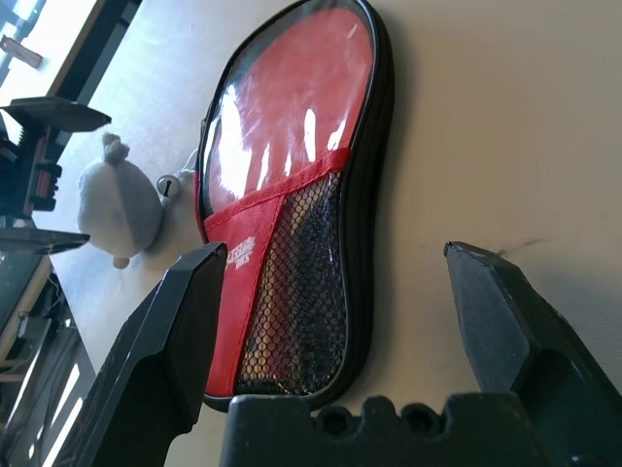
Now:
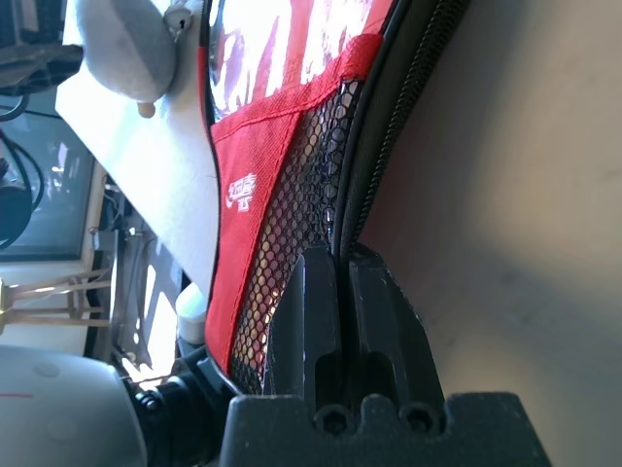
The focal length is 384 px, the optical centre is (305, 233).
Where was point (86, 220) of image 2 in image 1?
[19, 302]
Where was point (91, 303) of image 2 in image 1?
out of view
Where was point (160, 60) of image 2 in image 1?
[145, 231]
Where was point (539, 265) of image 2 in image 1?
out of view
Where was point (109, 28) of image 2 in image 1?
[108, 203]
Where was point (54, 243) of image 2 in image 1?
out of view
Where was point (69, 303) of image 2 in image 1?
out of view
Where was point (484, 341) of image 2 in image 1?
out of view
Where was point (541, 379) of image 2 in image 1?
out of view
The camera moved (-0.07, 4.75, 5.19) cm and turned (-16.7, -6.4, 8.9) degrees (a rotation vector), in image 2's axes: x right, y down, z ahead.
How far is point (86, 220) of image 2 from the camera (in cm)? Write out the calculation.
In image 1: (19, 302)
Lens distortion: small
Corrected for the turn = (19, 302) rotated by (16.7, 6.4, -8.9) degrees = (91, 225)
Parallax in x = 91 - 86 = 5 px, too small to triangulate
Depth ~ 290.7 cm
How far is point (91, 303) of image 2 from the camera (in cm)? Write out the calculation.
In image 1: out of view, so can't triangulate
Depth ~ 265.5 cm
